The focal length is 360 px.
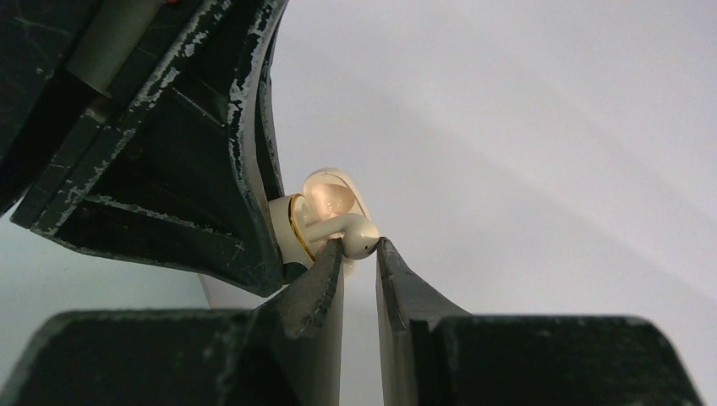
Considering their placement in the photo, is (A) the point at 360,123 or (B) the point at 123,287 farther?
(A) the point at 360,123

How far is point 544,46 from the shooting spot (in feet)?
1.762

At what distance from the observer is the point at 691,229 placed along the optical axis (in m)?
0.494

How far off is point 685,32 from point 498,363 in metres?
0.691

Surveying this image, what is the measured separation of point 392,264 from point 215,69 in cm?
7.2

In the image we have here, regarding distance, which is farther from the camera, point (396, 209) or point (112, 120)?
point (396, 209)

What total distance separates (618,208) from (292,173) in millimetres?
495

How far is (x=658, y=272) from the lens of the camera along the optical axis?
1.642 feet

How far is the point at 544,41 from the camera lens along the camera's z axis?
1.763 feet

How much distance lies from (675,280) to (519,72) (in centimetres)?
36.4

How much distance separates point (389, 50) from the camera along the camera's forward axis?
0.586m

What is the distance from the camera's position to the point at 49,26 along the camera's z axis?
6.8 centimetres

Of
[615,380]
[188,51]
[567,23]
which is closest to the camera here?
[615,380]

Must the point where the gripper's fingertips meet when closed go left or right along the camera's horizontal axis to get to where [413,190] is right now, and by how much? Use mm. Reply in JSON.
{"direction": "right", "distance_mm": 81}

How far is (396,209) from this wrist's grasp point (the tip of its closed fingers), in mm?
431

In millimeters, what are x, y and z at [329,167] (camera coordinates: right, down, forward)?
(-53, -61, 601)

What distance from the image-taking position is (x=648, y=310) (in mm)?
502

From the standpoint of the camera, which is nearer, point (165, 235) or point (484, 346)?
point (484, 346)

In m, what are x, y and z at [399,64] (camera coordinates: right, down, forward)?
(0.061, -0.224, 0.582)

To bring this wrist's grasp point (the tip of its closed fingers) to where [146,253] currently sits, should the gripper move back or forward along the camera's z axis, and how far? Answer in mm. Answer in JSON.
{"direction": "back", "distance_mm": 22}

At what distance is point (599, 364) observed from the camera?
0.103ft

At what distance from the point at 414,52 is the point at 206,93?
1.782 feet

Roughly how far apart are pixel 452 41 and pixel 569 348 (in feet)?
1.999

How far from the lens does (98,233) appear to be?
0.386 feet

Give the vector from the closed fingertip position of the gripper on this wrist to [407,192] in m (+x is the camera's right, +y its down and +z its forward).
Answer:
(0.072, -0.036, 0.425)

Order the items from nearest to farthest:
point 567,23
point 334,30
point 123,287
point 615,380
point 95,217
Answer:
point 615,380 → point 95,217 → point 123,287 → point 567,23 → point 334,30

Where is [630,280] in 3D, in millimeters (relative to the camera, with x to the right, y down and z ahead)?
(379, 107, 507)
